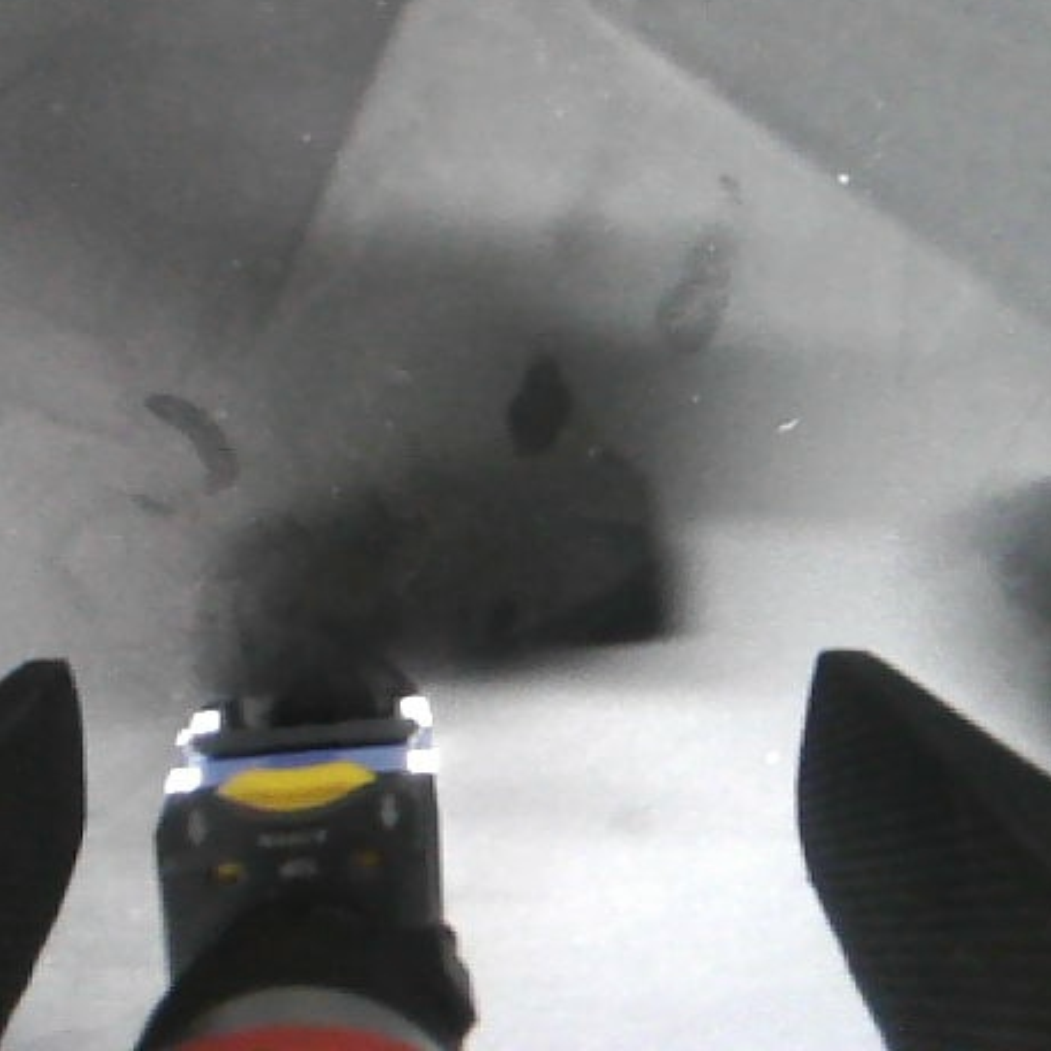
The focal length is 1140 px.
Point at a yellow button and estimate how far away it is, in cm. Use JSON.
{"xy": [270, 787], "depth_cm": 11.0}
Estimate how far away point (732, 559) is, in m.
0.15
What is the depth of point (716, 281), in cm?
14.9
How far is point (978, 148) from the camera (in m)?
0.15
